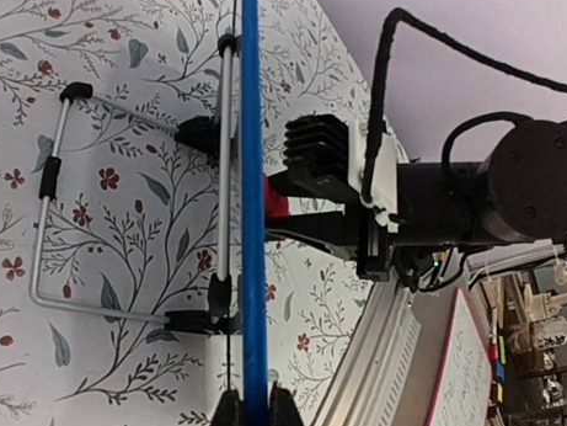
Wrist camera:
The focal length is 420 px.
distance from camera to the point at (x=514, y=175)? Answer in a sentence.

Its depth is about 18.3 centimeters.

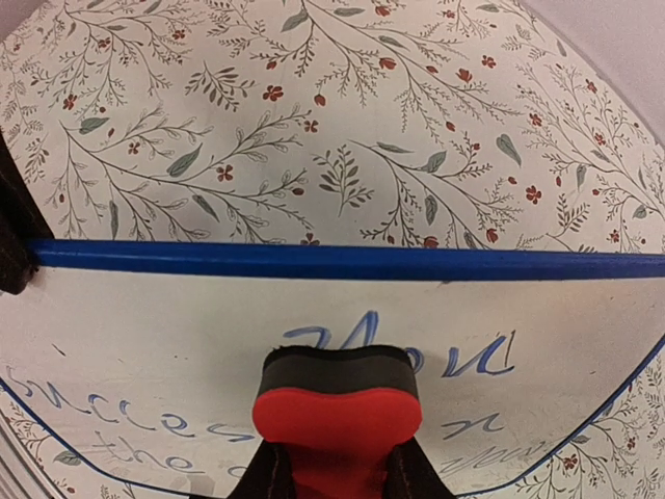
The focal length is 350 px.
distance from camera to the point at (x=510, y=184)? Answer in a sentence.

Its depth is about 26.9 centimeters.

